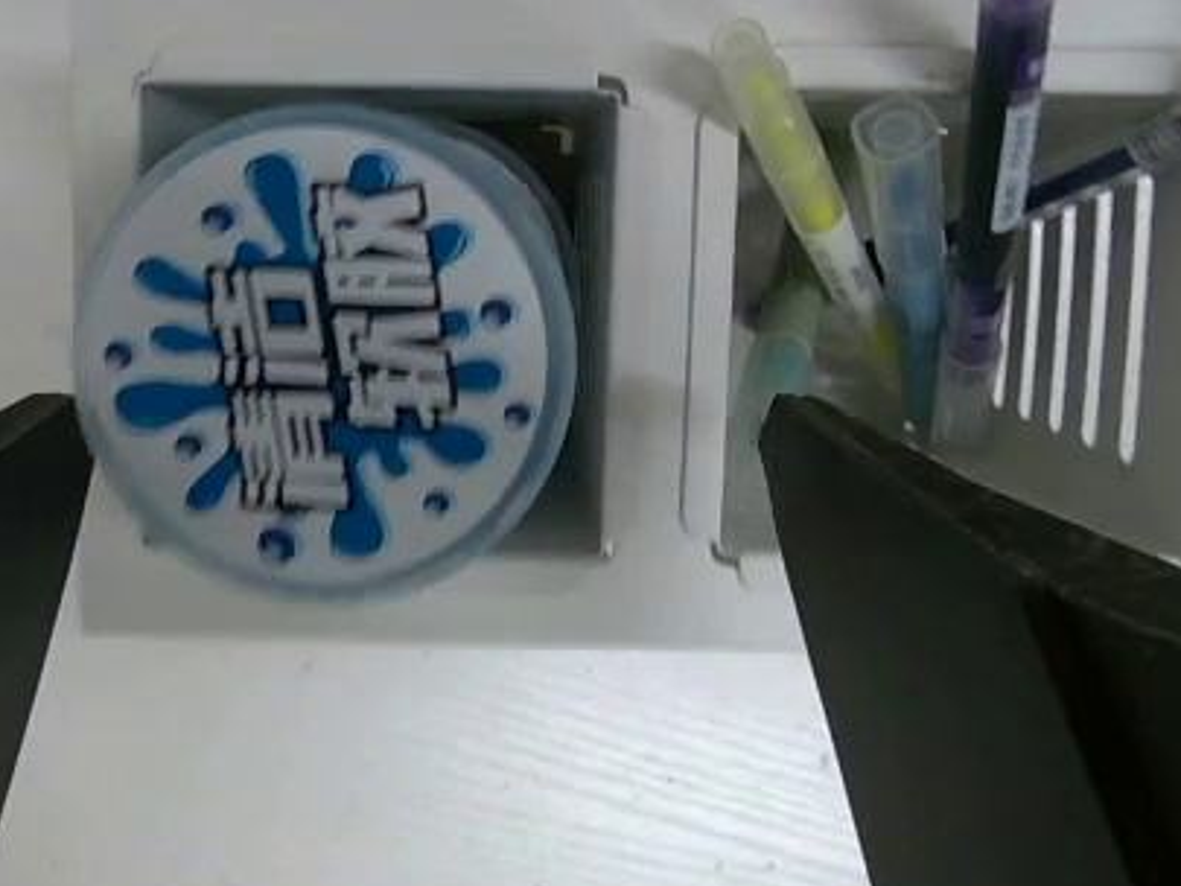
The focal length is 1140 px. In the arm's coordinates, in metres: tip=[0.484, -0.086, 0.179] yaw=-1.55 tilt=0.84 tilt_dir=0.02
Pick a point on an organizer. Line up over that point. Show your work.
Organizer: at (1129, 386)
Where the gripper would land: (421, 417)
Error right in the image ≈ 0.115 m
Error up in the image ≈ -0.002 m
Image right, in the arm's axes = (cos(yaw), sin(yaw)) = (cos(-1.55), sin(-1.55)) = (0.021, -1.000)
Image up, in the arm's axes = (-sin(yaw), cos(yaw)) = (1.000, 0.021)
Move = error right × image right + error up × image up = 0.115 × (0.021, -1.000) + (-0.002) × (1.000, 0.021) = (0.000, -0.115) m
Goal = tip + move = (0.484, -0.086) + (0.000, -0.115) = (0.484, -0.201) m
Length of the move = √(0.000² + (-0.115)²) = 0.115 m
Lined up to begin with (within 0.02 m)? 0.115 ≥ 0.02, so no
